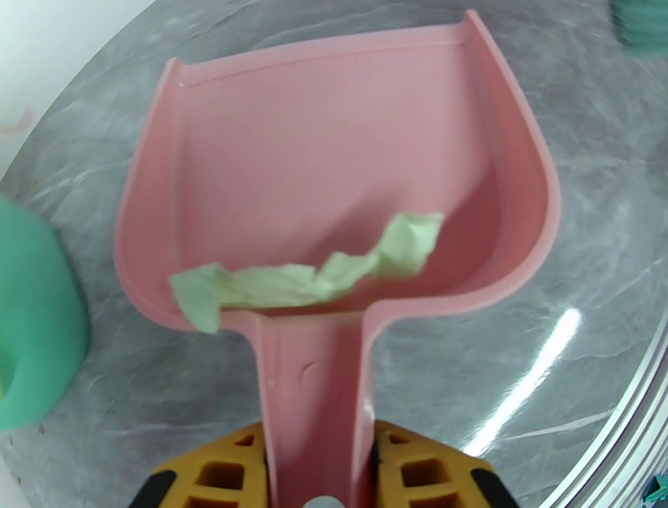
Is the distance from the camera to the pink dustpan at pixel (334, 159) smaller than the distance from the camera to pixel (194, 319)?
no

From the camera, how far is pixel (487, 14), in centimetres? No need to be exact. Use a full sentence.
The camera is separated from pixel (487, 14) by 26 cm.

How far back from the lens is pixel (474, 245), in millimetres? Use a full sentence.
The depth of pixel (474, 245) is 104 mm.

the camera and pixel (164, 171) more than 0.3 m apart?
no

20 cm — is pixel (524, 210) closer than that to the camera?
yes

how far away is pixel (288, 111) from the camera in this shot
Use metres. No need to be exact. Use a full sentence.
From the viewpoint of this photo, pixel (288, 111) is 0.13 m away.

